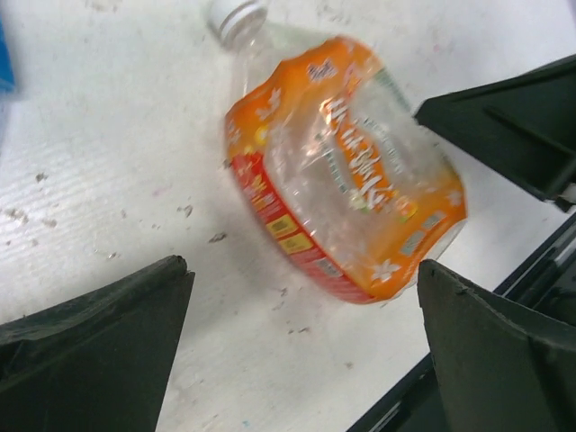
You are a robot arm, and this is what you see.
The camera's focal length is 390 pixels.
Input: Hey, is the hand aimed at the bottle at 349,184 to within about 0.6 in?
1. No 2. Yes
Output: 1.
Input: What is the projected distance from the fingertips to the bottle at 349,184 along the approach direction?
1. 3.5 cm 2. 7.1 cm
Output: 2.
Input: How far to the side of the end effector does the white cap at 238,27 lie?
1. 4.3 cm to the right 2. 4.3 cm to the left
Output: 2.
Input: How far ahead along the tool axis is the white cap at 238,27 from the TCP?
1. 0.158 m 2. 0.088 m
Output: 1.
